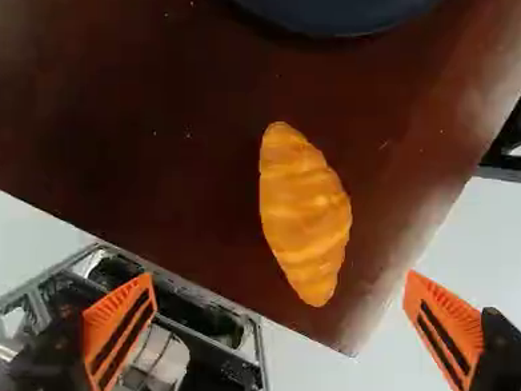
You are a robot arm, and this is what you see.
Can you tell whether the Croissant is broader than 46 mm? Yep.
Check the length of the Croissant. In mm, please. 131
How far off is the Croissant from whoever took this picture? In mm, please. 221
